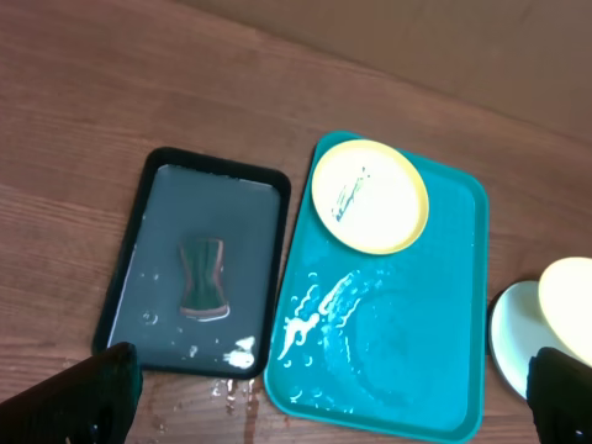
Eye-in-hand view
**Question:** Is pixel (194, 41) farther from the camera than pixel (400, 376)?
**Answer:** Yes

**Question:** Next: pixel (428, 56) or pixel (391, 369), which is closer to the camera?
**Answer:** Pixel (391, 369)

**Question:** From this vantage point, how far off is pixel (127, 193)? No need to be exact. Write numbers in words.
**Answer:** Five hundred forty-one millimetres

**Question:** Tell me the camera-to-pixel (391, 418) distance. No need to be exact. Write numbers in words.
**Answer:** Five hundred five millimetres

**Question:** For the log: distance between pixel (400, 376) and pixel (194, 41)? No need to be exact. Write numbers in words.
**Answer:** Five hundred ninety-one millimetres

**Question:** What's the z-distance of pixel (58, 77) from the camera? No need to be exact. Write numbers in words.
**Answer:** Five hundred eighty millimetres

